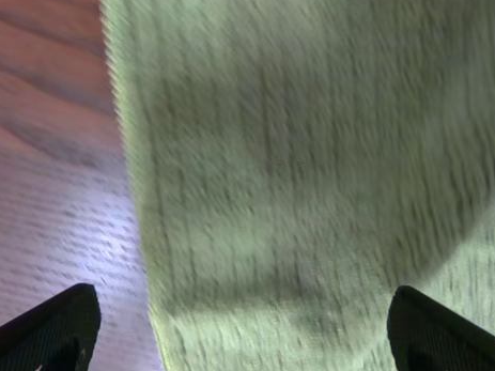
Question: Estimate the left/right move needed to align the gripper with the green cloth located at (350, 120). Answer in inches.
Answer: right by 1.5 in

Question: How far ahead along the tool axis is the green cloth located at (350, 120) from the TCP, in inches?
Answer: 1.7 in

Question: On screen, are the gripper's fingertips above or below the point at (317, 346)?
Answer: above

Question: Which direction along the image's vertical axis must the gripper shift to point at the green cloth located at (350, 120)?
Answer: up

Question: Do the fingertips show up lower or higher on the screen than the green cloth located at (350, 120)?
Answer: lower

